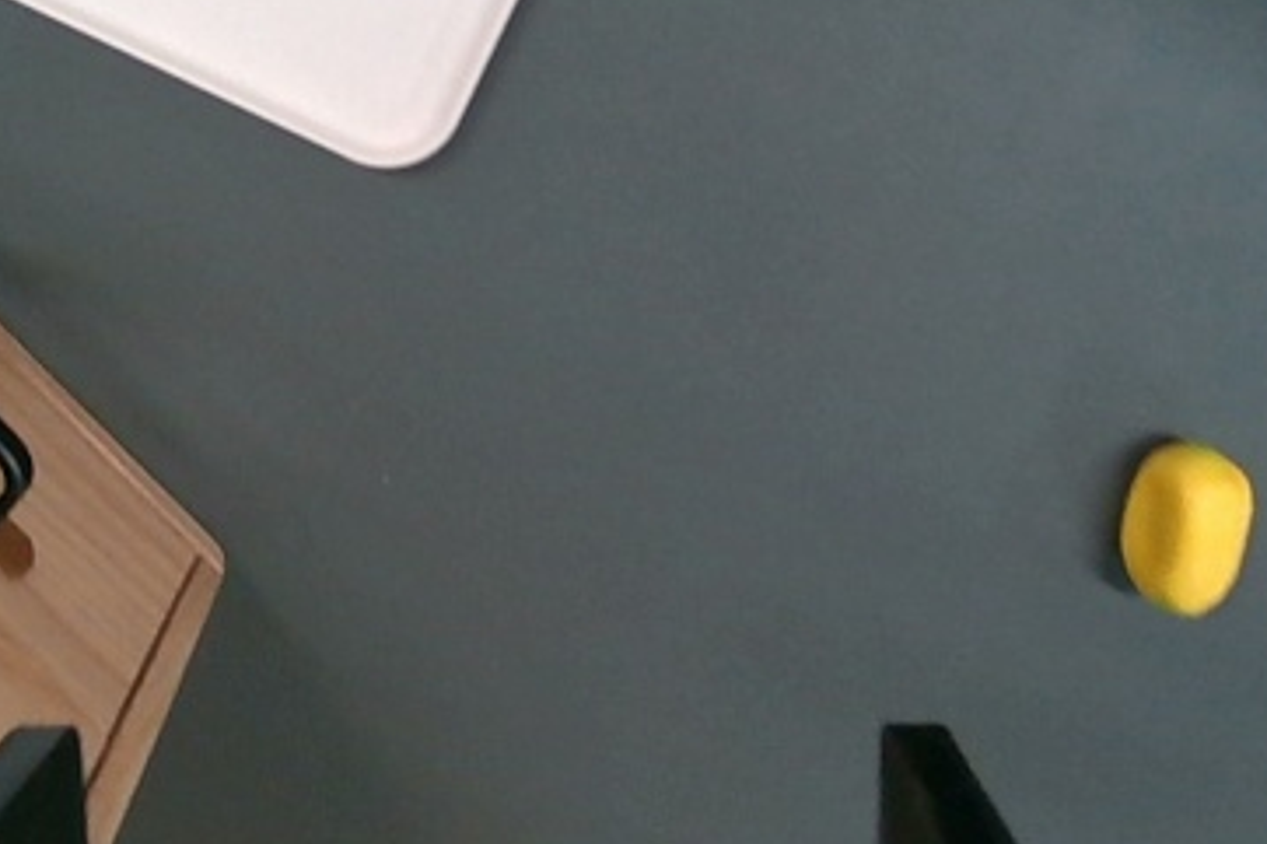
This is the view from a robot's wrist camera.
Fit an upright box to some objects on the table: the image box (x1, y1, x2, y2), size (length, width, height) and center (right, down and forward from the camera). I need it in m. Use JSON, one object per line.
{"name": "yellow lemon", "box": [1120, 441, 1253, 616], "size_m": [0.078, 0.043, 0.045], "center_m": [0.259, 0.048, 0.662]}

